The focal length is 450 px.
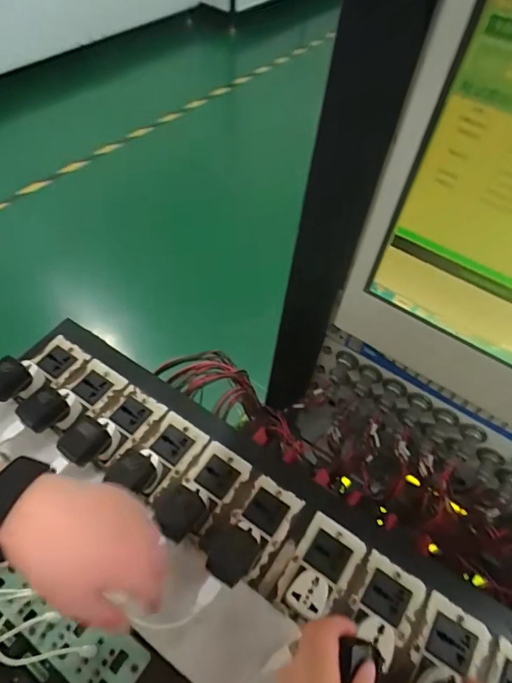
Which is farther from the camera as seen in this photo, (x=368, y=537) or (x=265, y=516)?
(x=368, y=537)

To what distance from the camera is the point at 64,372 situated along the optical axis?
61.3 centimetres

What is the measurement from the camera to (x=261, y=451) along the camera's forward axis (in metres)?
0.58

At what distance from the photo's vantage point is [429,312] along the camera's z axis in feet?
1.27

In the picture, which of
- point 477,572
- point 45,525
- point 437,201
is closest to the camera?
point 45,525

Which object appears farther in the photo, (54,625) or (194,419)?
(194,419)

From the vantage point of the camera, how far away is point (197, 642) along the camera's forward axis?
0.43 metres

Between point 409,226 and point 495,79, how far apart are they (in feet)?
0.36

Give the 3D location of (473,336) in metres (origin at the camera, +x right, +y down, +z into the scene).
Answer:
(0.184, -0.004, 0.378)

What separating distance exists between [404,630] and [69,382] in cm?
49.1

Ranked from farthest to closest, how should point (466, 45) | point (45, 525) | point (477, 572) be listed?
point (477, 572)
point (45, 525)
point (466, 45)

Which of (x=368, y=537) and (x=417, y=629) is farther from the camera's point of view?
(x=368, y=537)

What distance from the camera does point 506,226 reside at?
1.050ft

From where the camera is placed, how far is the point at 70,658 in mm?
434

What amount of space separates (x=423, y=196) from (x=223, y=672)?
45.4cm

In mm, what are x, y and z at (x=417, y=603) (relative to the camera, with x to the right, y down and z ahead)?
(167, 271, 462)

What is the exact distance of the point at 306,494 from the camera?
53.4 cm

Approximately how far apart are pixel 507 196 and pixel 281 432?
0.43 meters

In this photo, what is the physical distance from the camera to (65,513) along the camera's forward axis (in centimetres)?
29.8

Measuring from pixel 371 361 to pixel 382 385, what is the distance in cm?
3.9

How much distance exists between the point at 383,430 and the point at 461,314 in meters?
0.30

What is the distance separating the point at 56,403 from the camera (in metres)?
0.53

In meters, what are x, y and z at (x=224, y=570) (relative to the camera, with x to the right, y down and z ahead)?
(-0.031, 0.221, 0.431)
